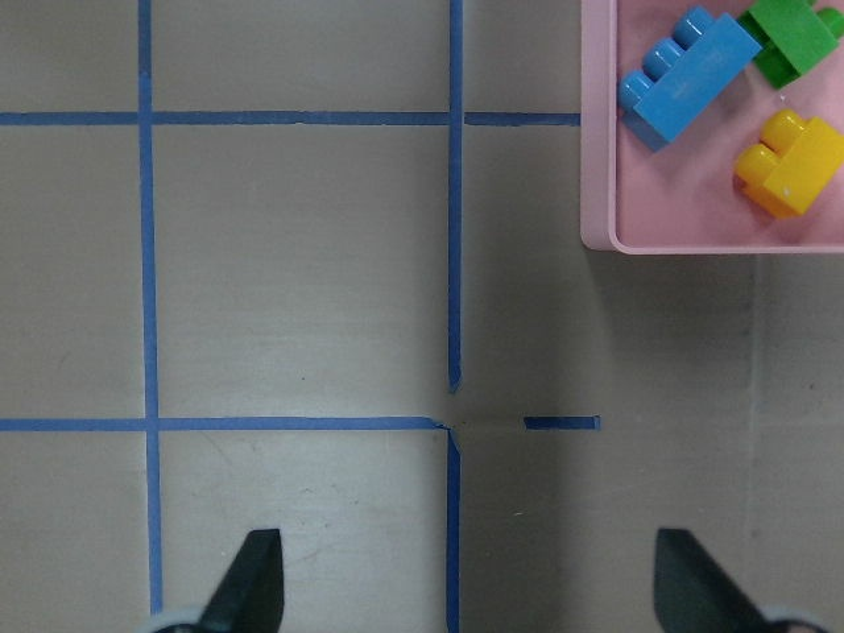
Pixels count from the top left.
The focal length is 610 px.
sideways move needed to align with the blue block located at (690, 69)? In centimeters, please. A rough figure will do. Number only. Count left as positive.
-17
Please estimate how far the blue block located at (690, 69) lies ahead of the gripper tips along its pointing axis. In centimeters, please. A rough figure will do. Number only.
30
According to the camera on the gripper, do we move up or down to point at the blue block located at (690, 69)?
up
